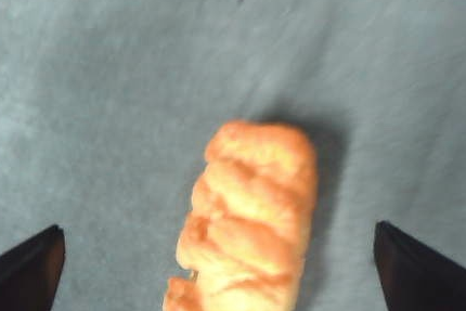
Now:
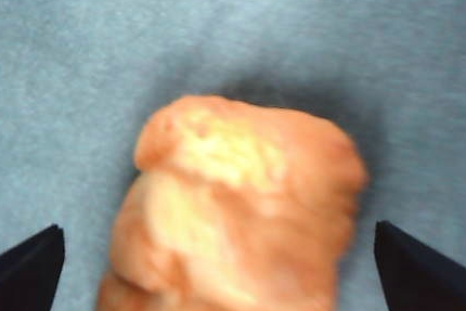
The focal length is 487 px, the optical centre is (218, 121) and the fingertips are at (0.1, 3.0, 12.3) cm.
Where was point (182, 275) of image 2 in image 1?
[222, 204]
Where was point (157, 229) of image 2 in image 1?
[210, 183]
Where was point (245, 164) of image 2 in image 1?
[251, 151]
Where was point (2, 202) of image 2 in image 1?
[146, 191]
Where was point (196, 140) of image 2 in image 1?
[230, 142]
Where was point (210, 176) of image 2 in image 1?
[236, 158]
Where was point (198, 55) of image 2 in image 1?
[245, 107]
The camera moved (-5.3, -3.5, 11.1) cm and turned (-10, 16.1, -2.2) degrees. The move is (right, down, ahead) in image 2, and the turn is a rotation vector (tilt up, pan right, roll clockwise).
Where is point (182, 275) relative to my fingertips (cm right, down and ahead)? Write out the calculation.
Match in image 1: (222, 204)
Lens distortion: small
With the camera's turn undone = (222, 204) rotated by (10, -16.1, 2.2) degrees = (81, 117)
Parallax in y = 117 - 275 = -158 px
Pixels from centre = 117 - 121 = -4 px
Depth = (focal length * move down - pixels from centre * move ahead) / parallax = (487 * (-3.5) - (-4) * 11.1) / (-158) = (-1704.5 - (-44.4)) / (-158) = -1660.1 / (-158) = 10.5 cm
Right of the camera = (x - centre x) * depth / focal length = (182 - 218) * 10.5 / 487 = -0.8 cm
Down from the camera = (y - centre y) * depth / focal length = (275 - 121) * 10.5 / 487 = 3.3 cm
From the fingertips = (right, down, depth) - fingertips = (-0.8, 3.3, 10.5) - (0.1, 3.0, 12.3) = (-0.9, 0.3, -1.8) cm
Would closing now pinch that exact spot? yes
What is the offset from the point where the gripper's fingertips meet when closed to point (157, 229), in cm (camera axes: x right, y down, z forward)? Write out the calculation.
Match in image 1: (210, 183)
Lens distortion: small
With the camera's turn undone = (210, 183) rotated by (10, -16.1, 2.2) degrees = (68, 95)
Parallax in y = 95 - 229 = -134 px
Pixels from centre = 95 - 121 = -26 px
Depth = (focal length * move down - pixels from centre * move ahead) / parallax = (487 * (-3.5) - (-26) * 11.1) / (-134) = (-1704.5 - (-288.6)) / (-134) = -1415.9 / (-134) = 10.6 cm
Right of the camera = (x - centre x) * depth / focal length = (157 - 218) * 10.6 / 487 = -1.3 cm
Down from the camera = (y - centre y) * depth / focal length = (229 - 121) * 10.6 / 487 = 2.4 cm
From the fingertips = (right, down, depth) - fingertips = (-1.3, 2.4, 10.6) - (0.1, 3.0, 12.3) = (-1.4, -0.6, -1.7) cm
Would closing now pinch that exact spot? maybe
